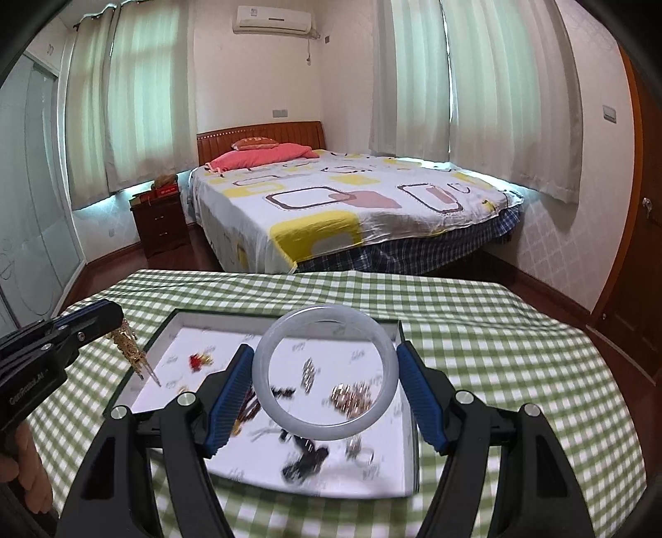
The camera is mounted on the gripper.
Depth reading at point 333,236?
56cm
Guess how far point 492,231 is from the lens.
102cm
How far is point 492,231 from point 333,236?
94cm
